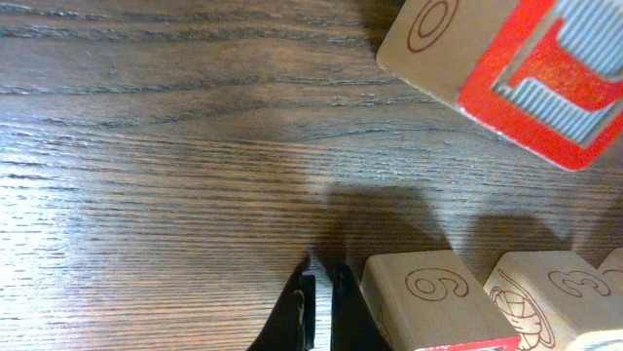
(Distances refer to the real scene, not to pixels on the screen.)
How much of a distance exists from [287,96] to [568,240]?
4.37 inches

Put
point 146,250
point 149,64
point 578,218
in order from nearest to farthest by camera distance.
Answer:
point 149,64, point 146,250, point 578,218

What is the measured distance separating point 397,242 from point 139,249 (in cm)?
7.2

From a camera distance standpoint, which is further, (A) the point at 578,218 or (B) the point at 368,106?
(A) the point at 578,218

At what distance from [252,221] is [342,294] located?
0.029 metres

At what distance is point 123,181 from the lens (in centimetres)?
7.1

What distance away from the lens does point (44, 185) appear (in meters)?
0.069

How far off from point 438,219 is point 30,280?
0.365 ft

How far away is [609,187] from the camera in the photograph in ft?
0.326

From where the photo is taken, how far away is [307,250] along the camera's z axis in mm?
91

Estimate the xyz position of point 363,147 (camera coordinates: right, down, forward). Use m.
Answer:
(0.013, -0.007, 0.077)

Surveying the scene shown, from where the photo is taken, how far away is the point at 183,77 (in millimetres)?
63

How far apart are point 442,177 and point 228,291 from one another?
7.0 cm

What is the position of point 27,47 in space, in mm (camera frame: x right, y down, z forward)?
(-51, -23, 56)

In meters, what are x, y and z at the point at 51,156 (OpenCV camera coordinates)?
(-0.055, -0.004, 0.066)

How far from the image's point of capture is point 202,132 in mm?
69

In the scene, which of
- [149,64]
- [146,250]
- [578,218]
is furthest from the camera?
[578,218]

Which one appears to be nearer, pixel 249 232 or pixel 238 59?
pixel 238 59

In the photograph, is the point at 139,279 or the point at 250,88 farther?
the point at 139,279

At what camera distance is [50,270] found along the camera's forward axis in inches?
3.13

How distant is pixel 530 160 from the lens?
0.089m

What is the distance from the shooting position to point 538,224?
103 mm
